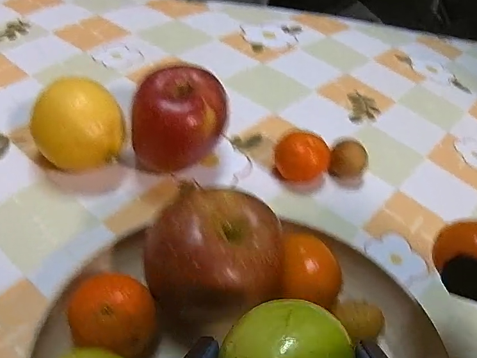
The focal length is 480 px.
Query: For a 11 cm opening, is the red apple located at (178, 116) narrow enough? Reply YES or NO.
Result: YES
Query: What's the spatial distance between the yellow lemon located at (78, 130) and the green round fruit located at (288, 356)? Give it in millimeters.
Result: 190
